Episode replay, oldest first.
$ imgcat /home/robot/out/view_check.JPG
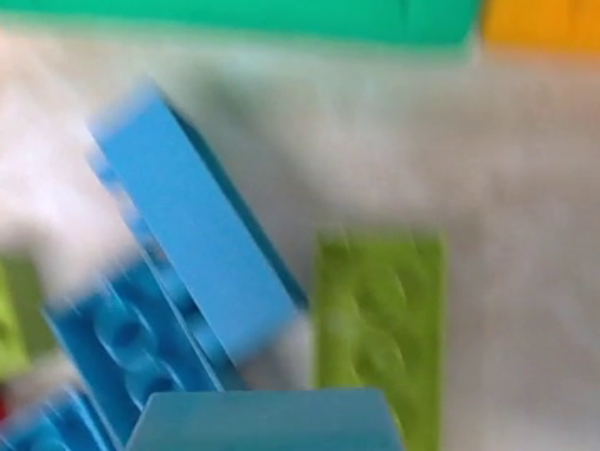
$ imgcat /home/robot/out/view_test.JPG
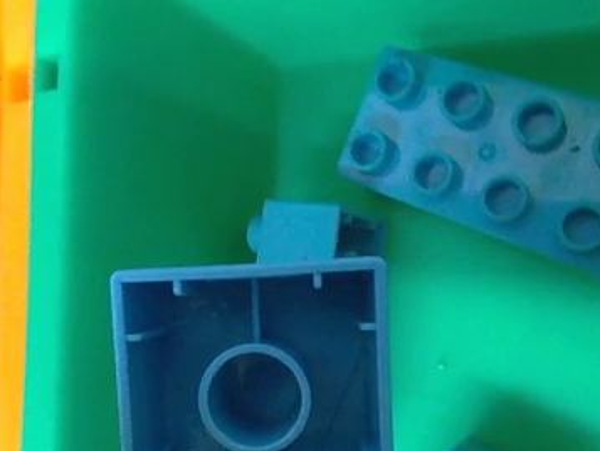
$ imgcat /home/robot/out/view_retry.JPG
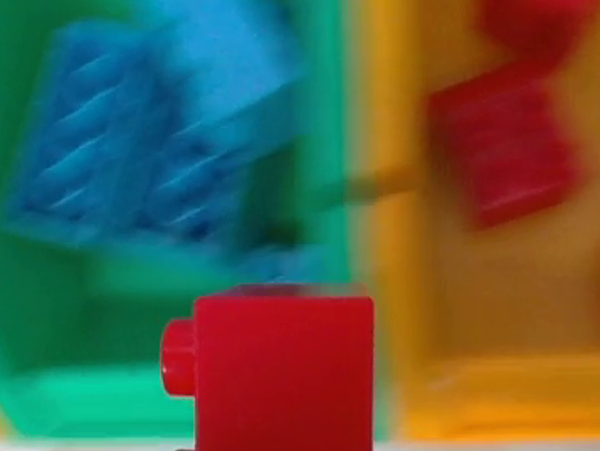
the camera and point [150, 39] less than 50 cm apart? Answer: Yes.
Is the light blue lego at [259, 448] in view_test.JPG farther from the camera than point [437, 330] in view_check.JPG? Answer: No.
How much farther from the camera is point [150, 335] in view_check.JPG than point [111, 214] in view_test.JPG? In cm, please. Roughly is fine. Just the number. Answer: 3
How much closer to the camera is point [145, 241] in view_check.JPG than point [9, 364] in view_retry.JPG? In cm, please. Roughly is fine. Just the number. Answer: 3
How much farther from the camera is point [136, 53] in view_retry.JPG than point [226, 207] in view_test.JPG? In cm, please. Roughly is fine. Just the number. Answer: 3
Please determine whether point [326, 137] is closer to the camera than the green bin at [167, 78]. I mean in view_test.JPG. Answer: No.
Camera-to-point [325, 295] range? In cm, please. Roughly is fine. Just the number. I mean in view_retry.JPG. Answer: 6
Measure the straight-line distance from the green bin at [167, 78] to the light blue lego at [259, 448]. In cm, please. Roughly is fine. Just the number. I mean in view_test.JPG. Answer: 9
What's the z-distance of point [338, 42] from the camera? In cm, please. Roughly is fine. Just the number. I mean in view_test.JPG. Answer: 17
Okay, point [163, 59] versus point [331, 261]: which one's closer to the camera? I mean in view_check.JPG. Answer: point [331, 261]
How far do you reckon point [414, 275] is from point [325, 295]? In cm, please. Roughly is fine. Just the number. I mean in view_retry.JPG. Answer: 9
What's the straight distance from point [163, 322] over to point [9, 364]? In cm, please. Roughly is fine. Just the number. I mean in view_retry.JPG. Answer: 6
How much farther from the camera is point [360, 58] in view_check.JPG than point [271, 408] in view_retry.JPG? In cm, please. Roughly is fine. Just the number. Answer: 12
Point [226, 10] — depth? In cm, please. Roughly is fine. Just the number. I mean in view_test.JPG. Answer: 15
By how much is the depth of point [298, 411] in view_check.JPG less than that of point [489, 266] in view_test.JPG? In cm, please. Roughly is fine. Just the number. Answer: 8
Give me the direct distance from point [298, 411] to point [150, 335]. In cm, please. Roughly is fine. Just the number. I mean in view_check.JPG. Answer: 9
